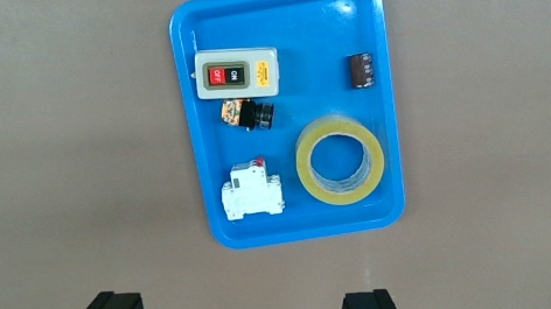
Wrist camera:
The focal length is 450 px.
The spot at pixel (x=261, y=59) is 53 mm above the work surface.
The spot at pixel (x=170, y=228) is 0 mm above the work surface.
